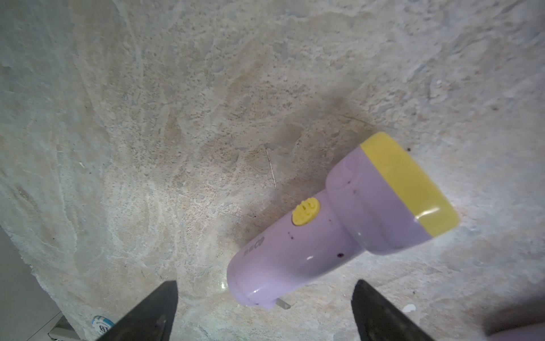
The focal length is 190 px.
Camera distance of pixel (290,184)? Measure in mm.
120 millimeters.
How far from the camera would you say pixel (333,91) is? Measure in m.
0.096 meters.
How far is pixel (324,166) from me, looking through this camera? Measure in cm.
11.1 centimeters.
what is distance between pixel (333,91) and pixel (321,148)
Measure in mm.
28 millimeters.
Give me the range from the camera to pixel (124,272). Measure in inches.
7.8 inches.
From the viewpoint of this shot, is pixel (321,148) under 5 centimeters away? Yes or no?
No.
